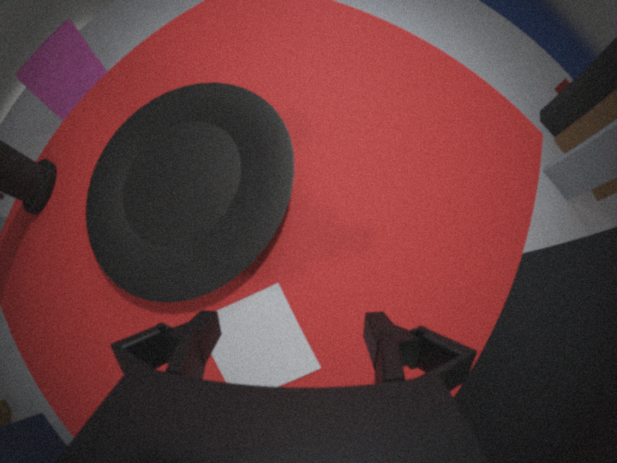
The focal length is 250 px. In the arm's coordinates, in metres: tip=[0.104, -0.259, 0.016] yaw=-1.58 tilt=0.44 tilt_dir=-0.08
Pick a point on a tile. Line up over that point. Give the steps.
Tile: at (262, 341)
Going straight down, the gripper lands at: (295, 309)
Gap right in the picture ≈ -0.029 m
Gap up in the picture ≈ -0.029 m
Picture right, in the arm's axes = (cos(yaw), sin(yaw)) = (cos(-1.58), sin(-1.58)) = (-0.009, -1.000)
Picture up, in the arm's axes = (-sin(yaw), cos(yaw)) = (1.000, -0.009)
Move = gap right * picture right + gap up * picture up = -0.029 * (-0.009, -1.000) + (-0.029) * (1.000, -0.009) = (-0.029, 0.029) m
Goal = tip + move = (0.104, -0.259) + (-0.029, 0.029) = (0.075, -0.230) m
Distance to move = sqrt((-0.029)^2 + 0.029^2) = 0.041 m
Lined up before the move (within 0.02 m)? 0.041 >= 0.02, so no
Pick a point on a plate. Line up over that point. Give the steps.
Plate: at (189, 191)
Going straight down, the gripper lands at: (295, 309)
Gap right in the picture ≈ -0.108 m
Gap up in the picture ≈ 0.111 m
Picture right, in the arm's axes = (cos(yaw), sin(yaw)) = (cos(-1.58), sin(-1.58)) = (-0.009, -1.000)
Picture up, in the arm's axes = (-sin(yaw), cos(yaw)) = (1.000, -0.009)
Move = gap right * picture right + gap up * picture up = -0.108 * (-0.009, -1.000) + 0.111 * (1.000, -0.009) = (0.112, 0.107) m
Goal = tip + move = (0.104, -0.259) + (0.112, 0.107) = (0.216, -0.152) m
Distance to move = sqrt(0.112^2 + 0.107^2) = 0.155 m
Lined up before the move (within 0.02 m)? 0.155 >= 0.02, so no
